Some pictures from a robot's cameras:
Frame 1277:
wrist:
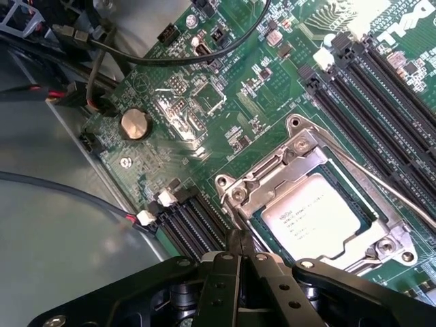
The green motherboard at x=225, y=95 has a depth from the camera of 16 cm.
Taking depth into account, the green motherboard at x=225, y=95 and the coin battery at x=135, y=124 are 6 cm apart.
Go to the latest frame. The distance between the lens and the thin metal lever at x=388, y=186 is 14 cm.
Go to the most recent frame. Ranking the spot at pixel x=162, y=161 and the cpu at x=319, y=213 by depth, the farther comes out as the spot at pixel x=162, y=161.
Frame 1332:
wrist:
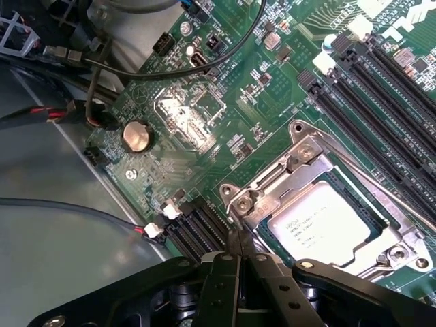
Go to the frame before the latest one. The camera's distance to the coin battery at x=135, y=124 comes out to 18 cm.
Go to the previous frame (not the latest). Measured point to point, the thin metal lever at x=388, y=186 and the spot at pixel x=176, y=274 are 12 cm apart.
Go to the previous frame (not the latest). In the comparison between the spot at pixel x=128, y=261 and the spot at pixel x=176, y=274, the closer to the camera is the spot at pixel x=176, y=274.
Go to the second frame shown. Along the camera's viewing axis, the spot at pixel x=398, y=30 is 13 cm out.
